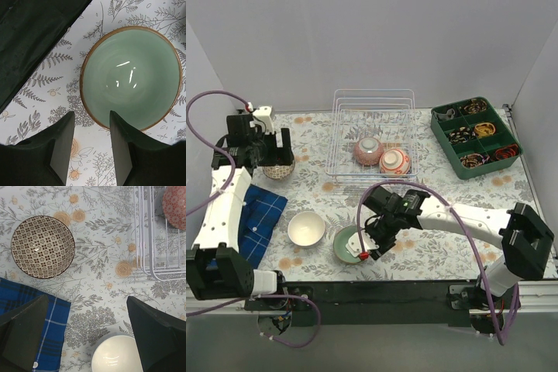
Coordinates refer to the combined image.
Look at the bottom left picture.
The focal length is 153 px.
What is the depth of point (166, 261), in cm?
37.0
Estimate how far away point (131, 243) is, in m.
0.36
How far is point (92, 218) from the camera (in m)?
0.35
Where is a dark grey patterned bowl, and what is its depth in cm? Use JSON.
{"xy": [43, 246], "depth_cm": 33.0}
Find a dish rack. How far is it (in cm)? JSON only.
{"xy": [144, 244], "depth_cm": 36.3}
